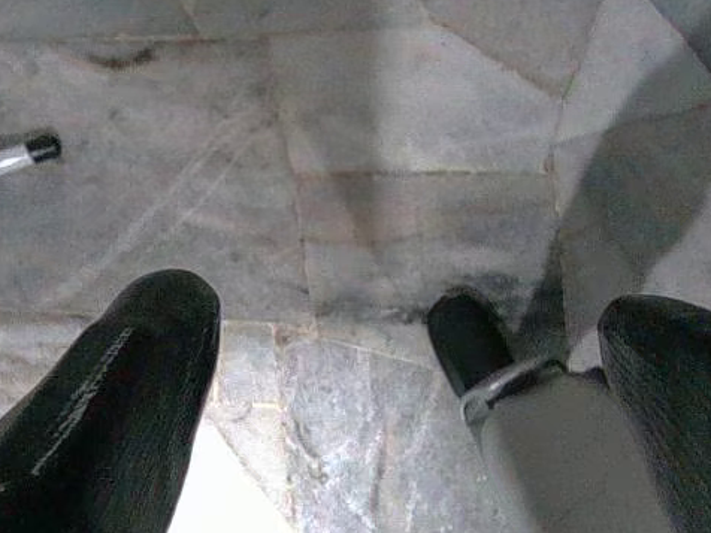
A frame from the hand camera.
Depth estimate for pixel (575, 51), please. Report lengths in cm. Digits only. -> 62.1
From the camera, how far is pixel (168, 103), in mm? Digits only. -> 678
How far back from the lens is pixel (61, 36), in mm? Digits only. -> 697
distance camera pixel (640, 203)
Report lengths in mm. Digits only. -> 615
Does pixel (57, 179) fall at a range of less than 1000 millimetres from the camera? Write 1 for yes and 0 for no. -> 1
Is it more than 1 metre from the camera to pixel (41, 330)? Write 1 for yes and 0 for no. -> 0
